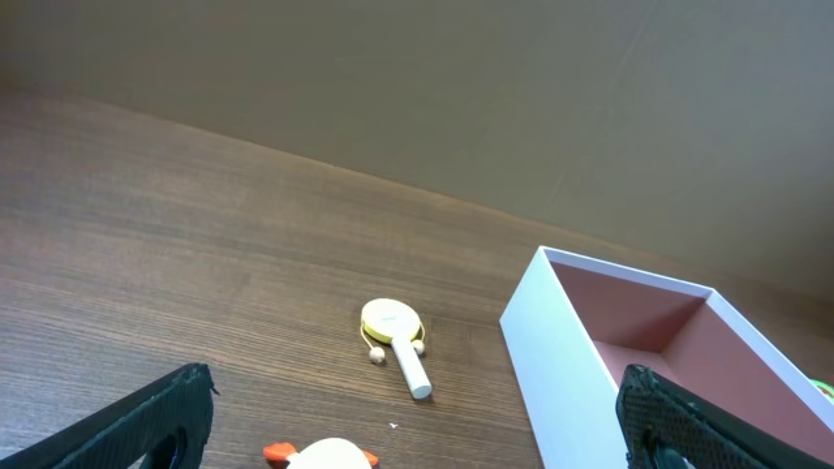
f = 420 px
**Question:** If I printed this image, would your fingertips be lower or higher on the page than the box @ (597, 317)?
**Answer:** lower

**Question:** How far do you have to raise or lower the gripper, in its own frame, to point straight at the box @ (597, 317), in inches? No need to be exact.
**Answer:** down by 7

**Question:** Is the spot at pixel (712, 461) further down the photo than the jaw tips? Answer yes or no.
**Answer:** yes

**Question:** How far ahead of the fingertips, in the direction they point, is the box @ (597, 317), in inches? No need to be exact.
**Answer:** 10

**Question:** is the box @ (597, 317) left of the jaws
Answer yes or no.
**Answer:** no

